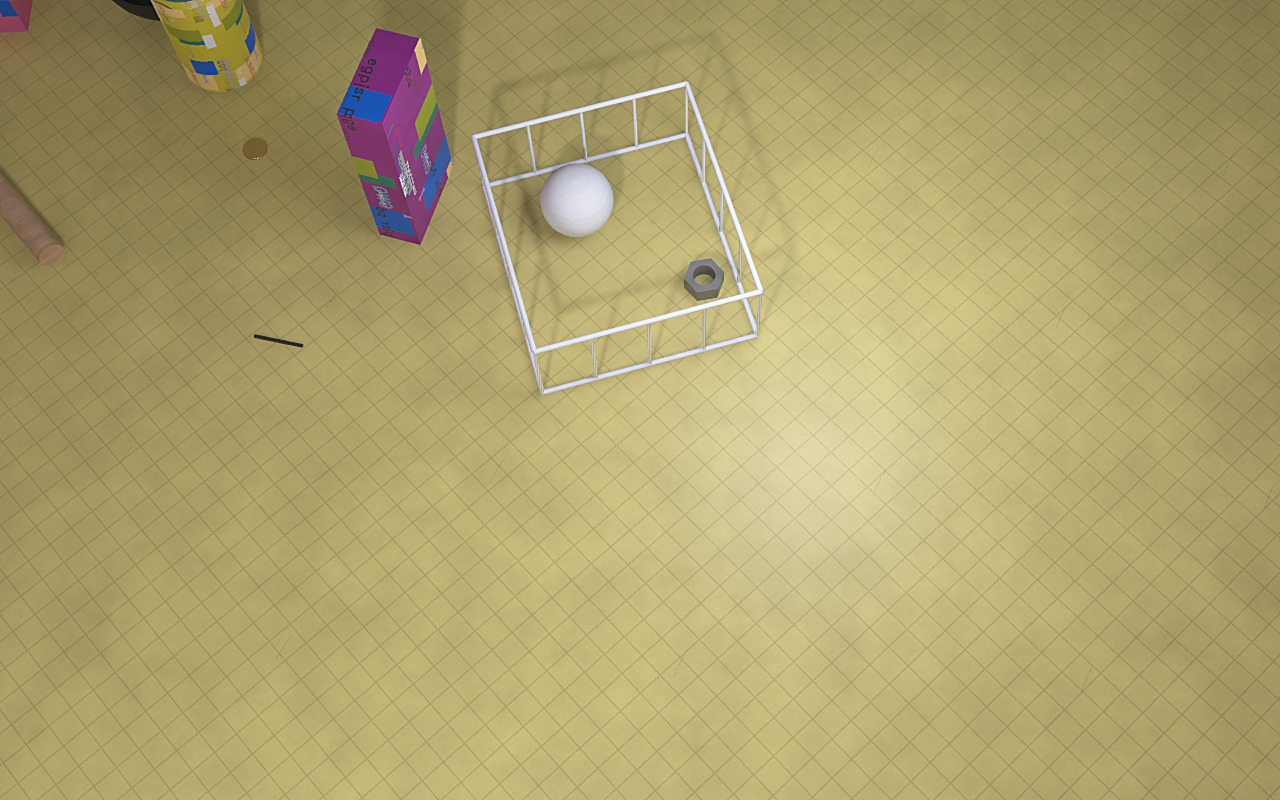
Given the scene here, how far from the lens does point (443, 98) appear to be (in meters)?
1.511

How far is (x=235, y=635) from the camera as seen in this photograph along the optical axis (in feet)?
4.250

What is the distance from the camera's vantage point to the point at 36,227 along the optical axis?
56.52 inches

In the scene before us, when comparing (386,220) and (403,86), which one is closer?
(403,86)

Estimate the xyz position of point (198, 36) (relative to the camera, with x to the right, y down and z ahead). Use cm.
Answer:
(-40.6, -33.5, 143.6)

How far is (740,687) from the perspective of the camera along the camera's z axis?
1265 mm

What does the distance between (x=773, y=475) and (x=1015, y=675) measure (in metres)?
0.258

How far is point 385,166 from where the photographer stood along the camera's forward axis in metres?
1.328

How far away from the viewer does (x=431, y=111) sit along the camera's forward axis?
137.6 centimetres

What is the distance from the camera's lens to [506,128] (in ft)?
4.563

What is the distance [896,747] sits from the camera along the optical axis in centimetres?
124.1

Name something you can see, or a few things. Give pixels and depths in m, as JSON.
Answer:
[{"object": "box", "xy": [396, 135], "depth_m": 1.304}, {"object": "ball", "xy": [576, 200], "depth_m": 1.387}]

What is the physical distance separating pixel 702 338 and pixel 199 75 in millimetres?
556

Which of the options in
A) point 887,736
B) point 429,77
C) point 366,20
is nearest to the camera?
point 887,736

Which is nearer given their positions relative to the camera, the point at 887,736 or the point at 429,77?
the point at 887,736

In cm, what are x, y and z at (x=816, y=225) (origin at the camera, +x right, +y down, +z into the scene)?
(16.3, -16.1, 144.0)

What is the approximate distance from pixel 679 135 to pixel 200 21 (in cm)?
45.1

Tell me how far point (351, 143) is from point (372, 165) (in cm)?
3.1
